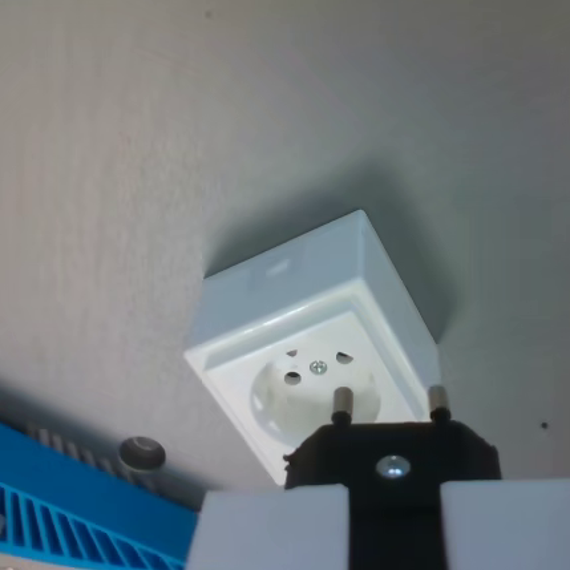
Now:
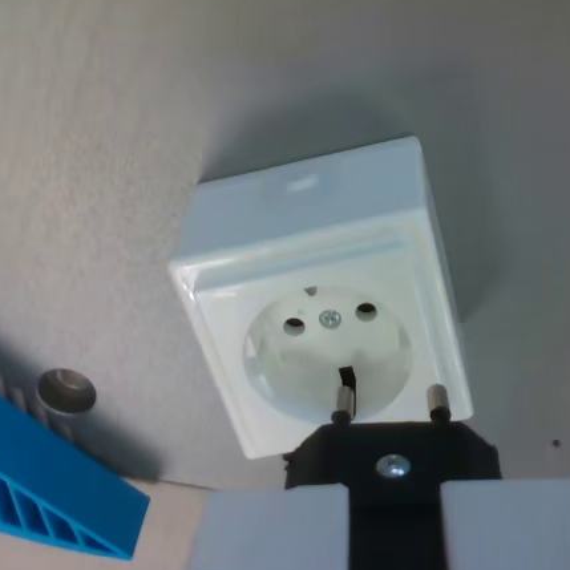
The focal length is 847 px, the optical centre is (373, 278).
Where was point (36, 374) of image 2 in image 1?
[116, 444]
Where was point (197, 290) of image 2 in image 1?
[207, 369]
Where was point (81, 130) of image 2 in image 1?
[108, 257]
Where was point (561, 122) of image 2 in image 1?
[471, 178]
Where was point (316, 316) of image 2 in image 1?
[307, 367]
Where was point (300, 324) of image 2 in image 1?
[297, 375]
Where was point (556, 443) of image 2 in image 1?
[544, 425]
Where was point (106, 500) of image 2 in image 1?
[189, 534]
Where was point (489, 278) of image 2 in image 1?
[449, 306]
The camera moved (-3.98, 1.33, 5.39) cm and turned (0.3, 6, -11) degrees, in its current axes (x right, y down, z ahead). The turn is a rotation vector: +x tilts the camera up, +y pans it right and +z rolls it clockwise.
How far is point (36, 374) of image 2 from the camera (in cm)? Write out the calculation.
Same point in image 1: (116, 444)
Lens distortion: small
Without the rotation = (116, 444) rotated by (-0.3, -6, 11) degrees = (-13, 392)
Disparity in x = -13 − 36 = -49 px
Pixels from centre = -13 − 373 = -386 px
Depth = (focal length × move right − pixels from centre × move ahead) / disparity = (847 × (-3.98) − (-386) × 5.39) / (-49) = (-3371.06 − (-2080.54)) / (-49) = -1290.52 / (-49) = 26.3 cm
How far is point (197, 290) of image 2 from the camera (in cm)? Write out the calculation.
Same point in image 1: (207, 369)
Lens distortion: small
Without the rotation = (207, 369) rotated by (-0.3, -6, 11) degrees = (98, 333)
Disparity in x = 98 − 197 = -99 px
Pixels from centre = 98 − 373 = -275 px
Depth = (focal length × move right − pixels from centre × move ahead) / disparity = (847 × (-3.98) − (-275) × 5.39) / (-99) = (-3371.06 − (-1482.25)) / (-99) = -1888.81 / (-99) = 19.1 cm
